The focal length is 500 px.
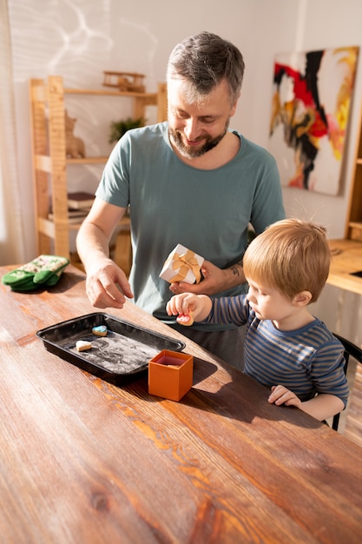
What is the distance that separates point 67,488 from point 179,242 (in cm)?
96

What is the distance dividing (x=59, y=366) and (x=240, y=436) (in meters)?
0.53

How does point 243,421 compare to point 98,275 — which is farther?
point 98,275

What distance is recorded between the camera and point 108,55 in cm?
370

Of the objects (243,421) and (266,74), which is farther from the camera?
(266,74)

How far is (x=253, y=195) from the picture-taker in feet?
5.59

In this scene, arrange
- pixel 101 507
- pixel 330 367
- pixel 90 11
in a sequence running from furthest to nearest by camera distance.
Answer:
pixel 90 11
pixel 330 367
pixel 101 507

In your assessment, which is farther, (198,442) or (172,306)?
(172,306)

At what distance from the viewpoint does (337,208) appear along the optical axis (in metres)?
3.89

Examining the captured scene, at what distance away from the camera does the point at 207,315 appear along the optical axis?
4.93ft

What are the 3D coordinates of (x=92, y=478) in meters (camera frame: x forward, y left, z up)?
(0.91, 0.16, -0.38)

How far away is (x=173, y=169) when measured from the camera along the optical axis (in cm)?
166

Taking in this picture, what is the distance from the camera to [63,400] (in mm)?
1157

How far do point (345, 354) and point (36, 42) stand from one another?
3.01 m

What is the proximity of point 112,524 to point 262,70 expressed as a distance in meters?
4.25

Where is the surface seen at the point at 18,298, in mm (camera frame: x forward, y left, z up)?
(1789, 585, -95)

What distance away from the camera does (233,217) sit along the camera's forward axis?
170cm

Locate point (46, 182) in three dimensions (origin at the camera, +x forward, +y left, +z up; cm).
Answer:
(363, 98, 66)

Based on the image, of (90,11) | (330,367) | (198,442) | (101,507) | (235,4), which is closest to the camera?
(101,507)

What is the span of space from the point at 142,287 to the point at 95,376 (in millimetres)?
565

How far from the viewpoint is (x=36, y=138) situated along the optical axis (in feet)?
11.4

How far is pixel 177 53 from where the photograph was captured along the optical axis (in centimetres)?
147

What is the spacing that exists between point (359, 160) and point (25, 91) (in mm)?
2316
